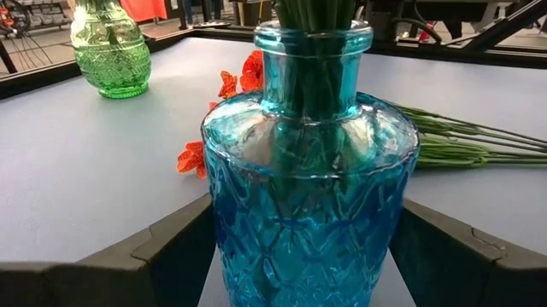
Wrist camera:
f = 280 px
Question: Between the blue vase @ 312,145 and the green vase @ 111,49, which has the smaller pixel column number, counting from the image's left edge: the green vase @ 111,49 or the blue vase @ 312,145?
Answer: the green vase

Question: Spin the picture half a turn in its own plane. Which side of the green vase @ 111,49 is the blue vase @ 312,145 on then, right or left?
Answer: left

